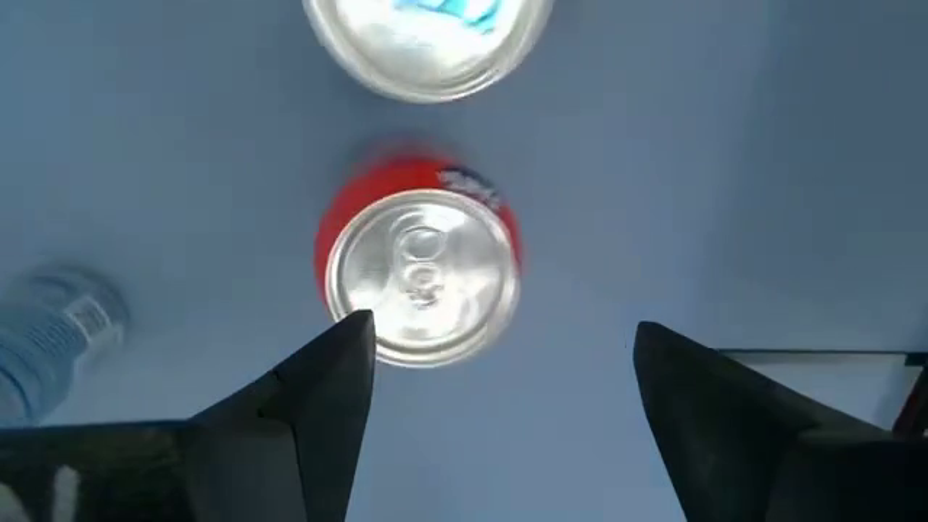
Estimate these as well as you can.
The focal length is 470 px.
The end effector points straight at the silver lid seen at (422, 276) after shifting twenty-five millimetres to the left and two millimetres up.
